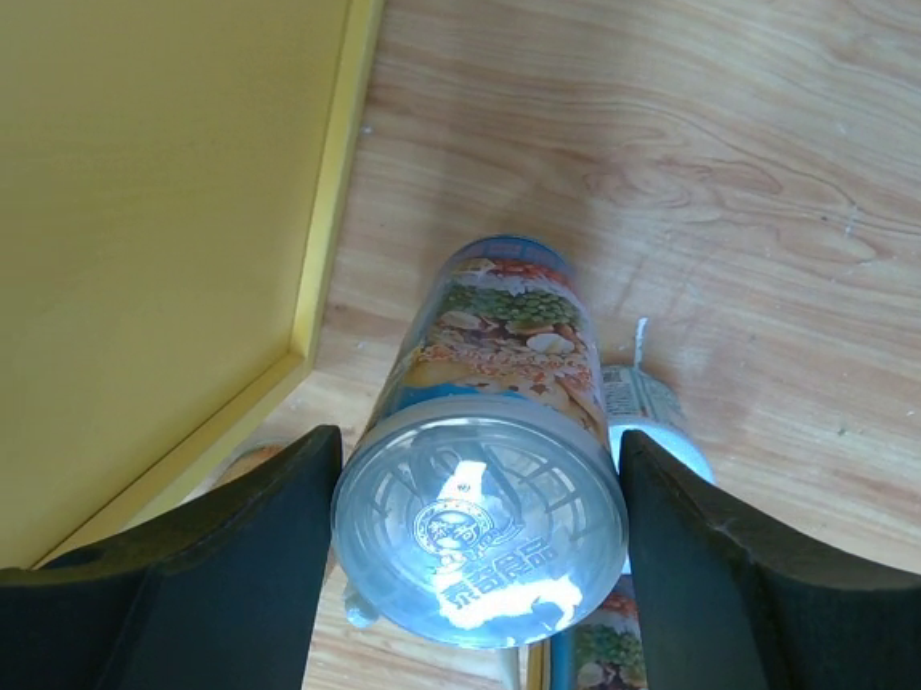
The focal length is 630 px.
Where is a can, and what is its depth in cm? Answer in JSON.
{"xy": [478, 519], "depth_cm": 12.7}
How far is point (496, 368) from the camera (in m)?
0.14
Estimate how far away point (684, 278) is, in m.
0.28
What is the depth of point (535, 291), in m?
0.20
